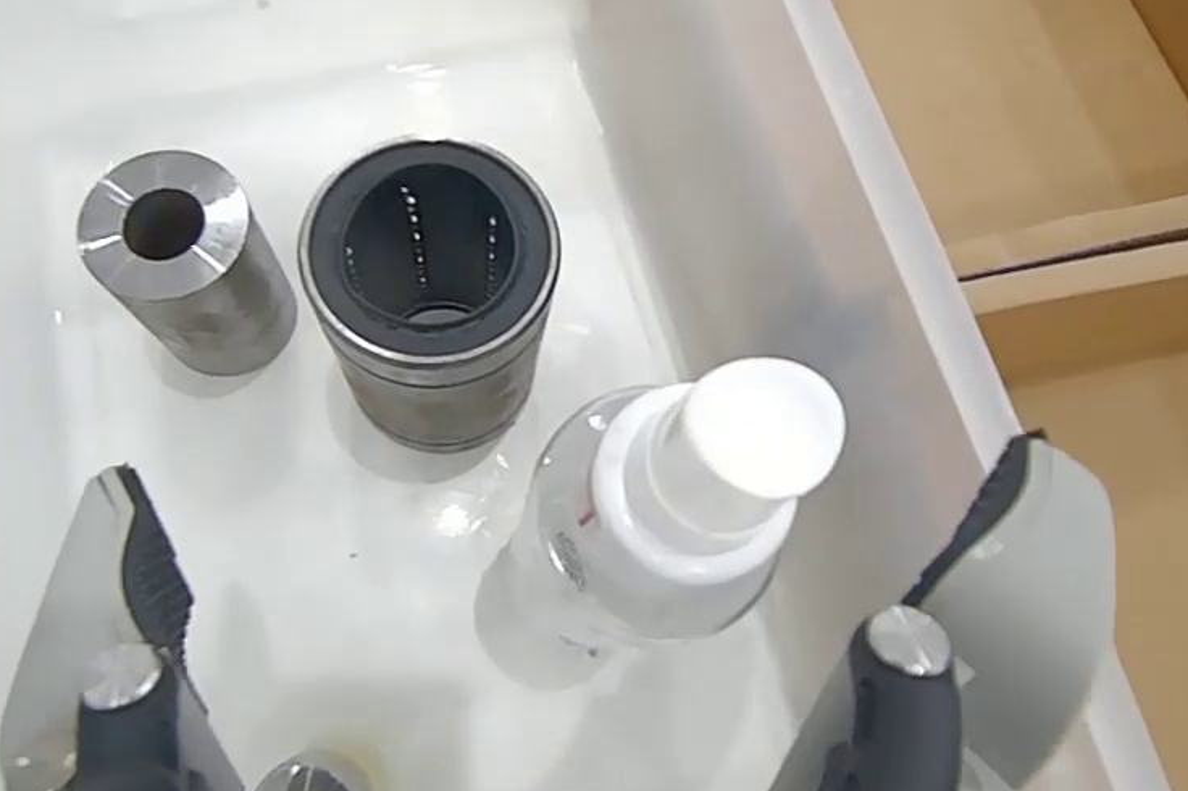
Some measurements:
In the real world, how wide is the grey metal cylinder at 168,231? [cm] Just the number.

3.5

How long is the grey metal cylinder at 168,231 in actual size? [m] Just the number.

0.058

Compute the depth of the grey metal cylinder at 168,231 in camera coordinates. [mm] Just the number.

177

